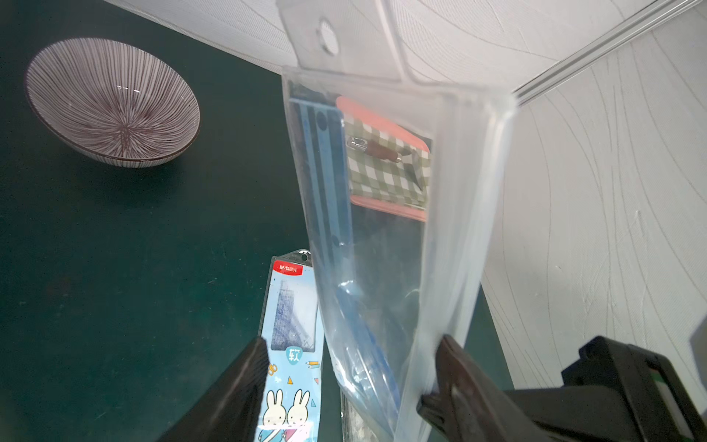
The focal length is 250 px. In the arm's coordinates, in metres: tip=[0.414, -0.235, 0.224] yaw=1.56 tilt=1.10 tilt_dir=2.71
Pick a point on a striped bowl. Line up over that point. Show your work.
Striped bowl: at (111, 103)
Where the gripper would land: (214, 352)
Offset right in the image ≈ -0.142 m
Offset up in the image ≈ 0.198 m
Image right, in the arm's axes = (cos(yaw), sin(yaw)) = (cos(1.56), sin(1.56)) = (0.011, 1.000)
Image up, in the arm's axes = (-sin(yaw), cos(yaw)) = (-1.000, 0.011)
Move = offset right × image right + offset up × image up = -0.142 × (0.011, 1.000) + 0.198 × (-1.000, 0.011) = (-0.200, -0.140) m
Goal = tip + move = (0.414, -0.235) + (-0.200, -0.140) = (0.214, -0.375) m
Length of the move = √((-0.200)² + (-0.140)²) = 0.244 m
Already lined up (within 0.02 m)? 0.244 ≥ 0.02, so no
